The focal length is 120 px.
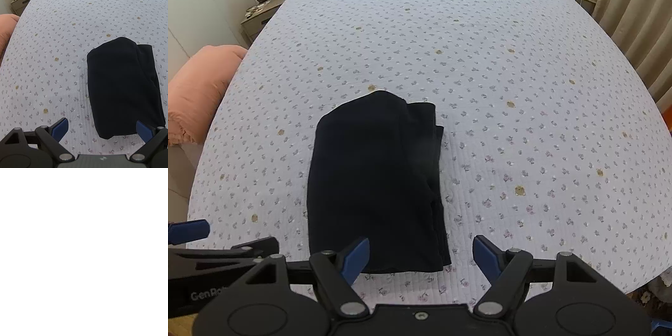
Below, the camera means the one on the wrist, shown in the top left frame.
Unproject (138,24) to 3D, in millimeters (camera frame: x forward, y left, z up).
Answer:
(552, -274, 324)

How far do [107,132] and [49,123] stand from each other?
0.23 m

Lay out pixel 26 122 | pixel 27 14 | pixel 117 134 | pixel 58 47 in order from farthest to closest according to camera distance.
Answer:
pixel 27 14 → pixel 58 47 → pixel 26 122 → pixel 117 134

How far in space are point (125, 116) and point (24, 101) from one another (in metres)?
0.42

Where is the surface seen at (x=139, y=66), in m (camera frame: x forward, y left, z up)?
(0.370, -0.179, 0.058)

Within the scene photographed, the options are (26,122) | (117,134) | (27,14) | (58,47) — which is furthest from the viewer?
(27,14)

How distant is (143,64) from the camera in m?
0.38

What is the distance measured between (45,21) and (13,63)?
0.33 meters

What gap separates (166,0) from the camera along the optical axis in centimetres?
62.9

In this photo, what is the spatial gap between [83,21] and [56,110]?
48.1cm

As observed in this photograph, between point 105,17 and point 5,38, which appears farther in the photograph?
point 5,38

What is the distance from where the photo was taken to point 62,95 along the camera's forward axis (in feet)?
1.55

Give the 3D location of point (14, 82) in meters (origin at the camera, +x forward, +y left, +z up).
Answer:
(0.550, 0.351, 0.010)

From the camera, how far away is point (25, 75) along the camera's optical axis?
54.8 centimetres

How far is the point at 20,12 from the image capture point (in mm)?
1529

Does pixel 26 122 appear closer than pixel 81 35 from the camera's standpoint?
Yes

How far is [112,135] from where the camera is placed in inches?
13.13

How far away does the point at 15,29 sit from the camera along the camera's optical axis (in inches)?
29.33

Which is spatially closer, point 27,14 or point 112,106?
point 112,106

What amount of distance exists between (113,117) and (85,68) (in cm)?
23.6

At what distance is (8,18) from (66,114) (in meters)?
1.02

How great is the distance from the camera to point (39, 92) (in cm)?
49.7

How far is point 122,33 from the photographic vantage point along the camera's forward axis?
540mm
